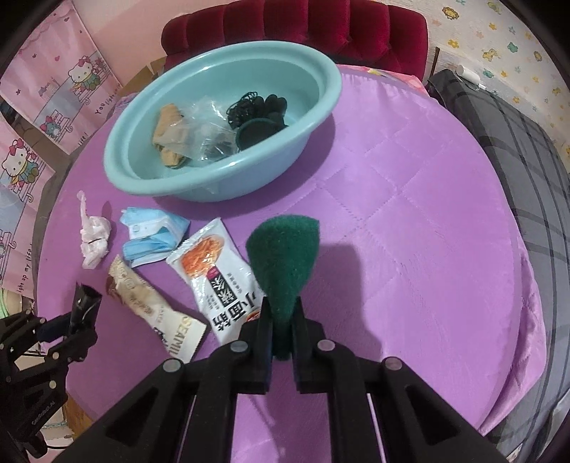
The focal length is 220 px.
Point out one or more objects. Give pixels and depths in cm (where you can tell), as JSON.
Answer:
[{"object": "purple quilted cover", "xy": [427, 232], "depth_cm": 18.5}, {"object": "grey checked bed", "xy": [527, 171]}, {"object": "red padded chair", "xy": [295, 24]}]

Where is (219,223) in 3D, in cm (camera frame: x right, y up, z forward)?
(-6.1, 2.3, 21.1)

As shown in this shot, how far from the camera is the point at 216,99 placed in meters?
0.27

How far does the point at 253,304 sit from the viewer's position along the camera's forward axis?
0.556ft

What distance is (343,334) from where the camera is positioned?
0.17 m

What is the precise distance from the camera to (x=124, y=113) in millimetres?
189

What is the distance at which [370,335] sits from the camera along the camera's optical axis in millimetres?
165

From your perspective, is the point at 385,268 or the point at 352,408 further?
the point at 385,268

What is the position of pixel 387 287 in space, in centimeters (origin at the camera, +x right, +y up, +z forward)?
(9.4, -3.7, 17.6)

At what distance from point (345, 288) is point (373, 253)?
0.137 feet

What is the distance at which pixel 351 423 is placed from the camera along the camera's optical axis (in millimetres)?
40

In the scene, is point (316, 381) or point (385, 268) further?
point (385, 268)

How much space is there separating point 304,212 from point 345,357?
0.16 m

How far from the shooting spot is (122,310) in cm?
20.5

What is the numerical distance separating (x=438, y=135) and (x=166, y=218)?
0.36m

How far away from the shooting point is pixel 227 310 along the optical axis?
0.17 meters

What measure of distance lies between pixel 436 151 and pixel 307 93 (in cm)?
18.0

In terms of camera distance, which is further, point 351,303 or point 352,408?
point 351,303
